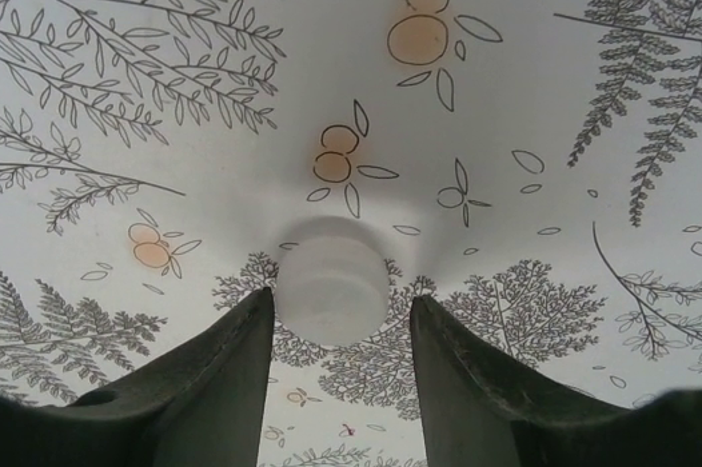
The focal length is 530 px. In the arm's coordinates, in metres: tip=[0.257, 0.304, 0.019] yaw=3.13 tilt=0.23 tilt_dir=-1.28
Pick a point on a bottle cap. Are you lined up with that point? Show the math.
Bottle cap: pixel (334, 282)
Where the gripper would land: (341, 298)
Offset right in the image ≈ -0.002 m
Offset up in the image ≈ 0.006 m
Image right, in the arm's axes = (cos(yaw), sin(yaw)) = (cos(3.13), sin(3.13)) = (-1.000, 0.012)
Image up, in the arm's axes = (-sin(yaw), cos(yaw)) = (-0.012, -1.000)
Move = offset right * image right + offset up * image up = -0.002 * (-1.000, 0.012) + 0.006 * (-0.012, -1.000) = (0.002, -0.006) m
New position = tip + move = (0.257, 0.304) + (0.002, -0.006) = (0.259, 0.298) m
Length of the move = sqrt(0.002^2 + (-0.006)^2) = 0.006 m
Lined up (within 0.02 m)? 0.006 < 0.02, so yes
